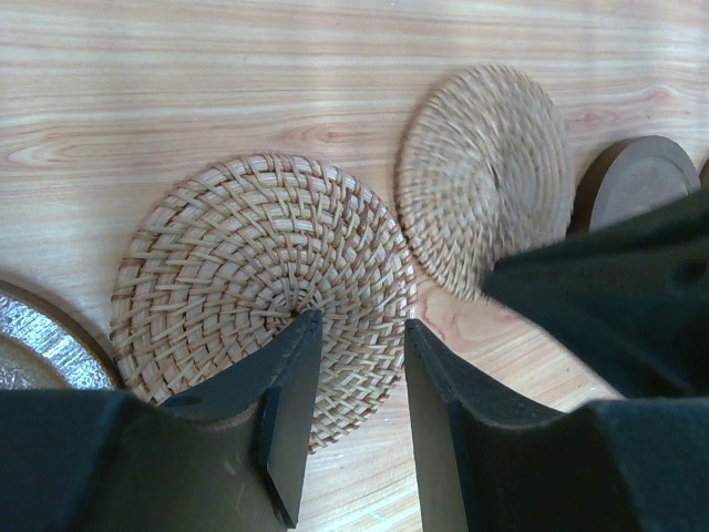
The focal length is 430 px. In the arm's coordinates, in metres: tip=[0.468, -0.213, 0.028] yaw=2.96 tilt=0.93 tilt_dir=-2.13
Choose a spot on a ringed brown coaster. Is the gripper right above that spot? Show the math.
Ringed brown coaster: pixel (485, 182)
Going straight down, the gripper lands at: (344, 318)
Gap right in the image ≈ 0.065 m
Gap up in the image ≈ 0.057 m
Image right, in the arm's axes = (cos(yaw), sin(yaw)) = (cos(2.96), sin(2.96)) = (-0.984, 0.181)
Image up, in the arm's axes = (-sin(yaw), cos(yaw)) = (-0.181, -0.984)
Move = gap right · image right + gap up · image up = 0.065 · (-0.984, 0.181) + 0.057 · (-0.181, -0.984) = (-0.074, -0.044) m
Target = tip + move = (0.468, -0.213) + (-0.074, -0.044) = (0.394, -0.257) m
Length of the move = √((-0.074)² + (-0.044)²) = 0.086 m
Lined up (within 0.02 m)? 0.086 ≥ 0.02, so no
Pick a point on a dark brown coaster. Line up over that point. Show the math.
Dark brown coaster: pixel (644, 172)
Going straight down, the gripper lands at: (344, 318)
Gap right in the image ≈ 0.172 m
Gap up in the image ≈ 0.072 m
Image right, in the arm's axes = (cos(yaw), sin(yaw)) = (cos(2.96), sin(2.96)) = (-0.984, 0.181)
Image up, in the arm's axes = (-sin(yaw), cos(yaw)) = (-0.181, -0.984)
Move = gap right · image right + gap up · image up = 0.172 · (-0.984, 0.181) + 0.072 · (-0.181, -0.984) = (-0.182, -0.040) m
Target = tip + move = (0.468, -0.213) + (-0.182, -0.040) = (0.286, -0.253) m
Length of the move = √((-0.182)² + (-0.040)²) = 0.186 m
Lined up before moving (within 0.02 m)? 0.186 ≥ 0.02, so no
